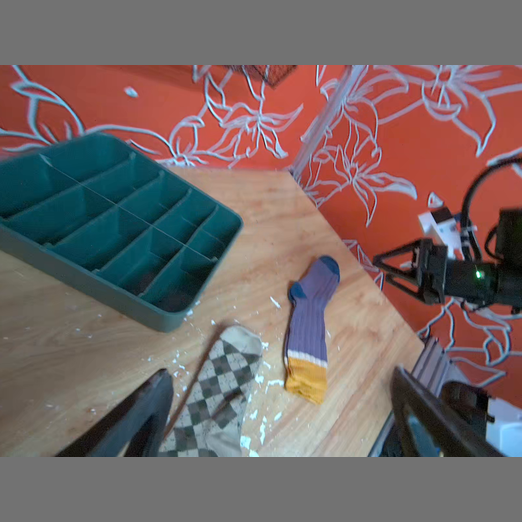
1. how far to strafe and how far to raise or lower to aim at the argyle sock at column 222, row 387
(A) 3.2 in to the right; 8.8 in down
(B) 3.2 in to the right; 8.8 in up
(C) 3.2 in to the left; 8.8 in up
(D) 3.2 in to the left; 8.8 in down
D
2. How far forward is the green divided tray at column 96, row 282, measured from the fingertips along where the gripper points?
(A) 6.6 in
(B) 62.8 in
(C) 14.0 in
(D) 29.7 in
A
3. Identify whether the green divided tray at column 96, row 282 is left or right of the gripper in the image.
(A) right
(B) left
B
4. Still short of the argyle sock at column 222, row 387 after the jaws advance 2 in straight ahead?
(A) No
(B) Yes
B
